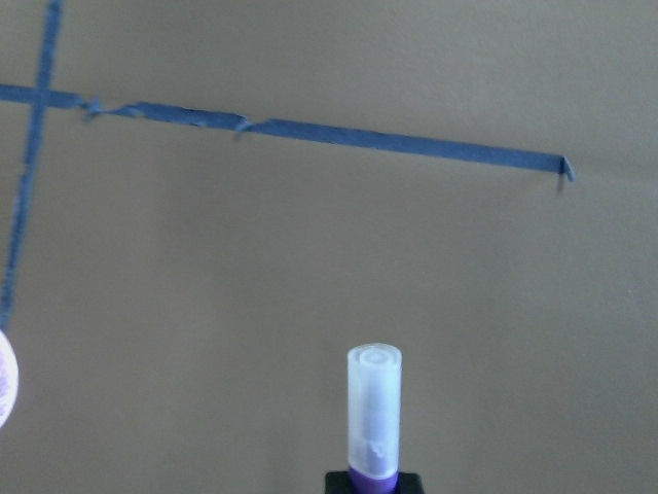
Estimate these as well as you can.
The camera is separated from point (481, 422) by 26.1 cm.
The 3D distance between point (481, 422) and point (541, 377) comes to 4.1 cm.
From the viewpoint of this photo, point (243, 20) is 28.4 cm away.
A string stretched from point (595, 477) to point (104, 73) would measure 36.4 cm.
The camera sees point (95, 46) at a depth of 28.9 cm.
